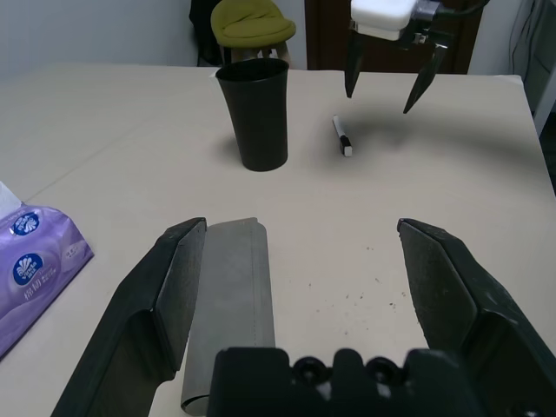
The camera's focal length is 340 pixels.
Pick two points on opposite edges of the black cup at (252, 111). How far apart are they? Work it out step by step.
Physical span ≈ 13.1 cm
Endpoints: (252, 59), (252, 169)
Span in the image = 169 − 59 = 110 px
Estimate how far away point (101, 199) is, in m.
0.414
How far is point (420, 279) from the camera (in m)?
0.105
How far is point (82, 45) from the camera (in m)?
1.544
